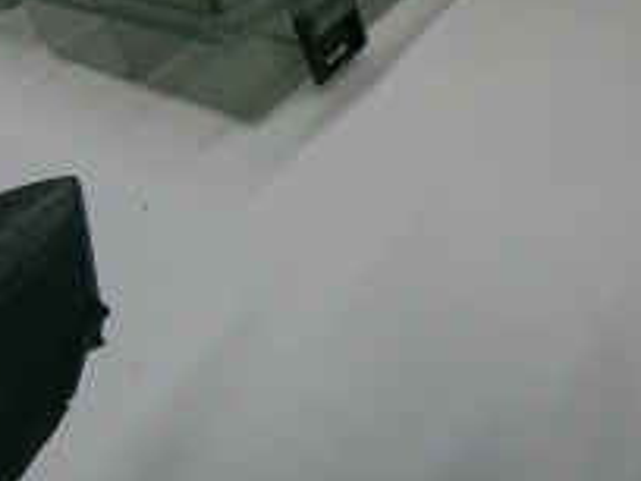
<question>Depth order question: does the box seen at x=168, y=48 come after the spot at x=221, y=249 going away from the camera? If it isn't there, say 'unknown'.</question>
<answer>Yes</answer>
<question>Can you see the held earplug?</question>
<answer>No</answer>
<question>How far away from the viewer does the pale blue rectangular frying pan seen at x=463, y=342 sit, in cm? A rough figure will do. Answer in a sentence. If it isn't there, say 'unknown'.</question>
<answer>unknown</answer>
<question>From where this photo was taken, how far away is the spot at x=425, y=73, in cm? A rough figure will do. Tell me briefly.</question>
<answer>23 cm, roughly.</answer>
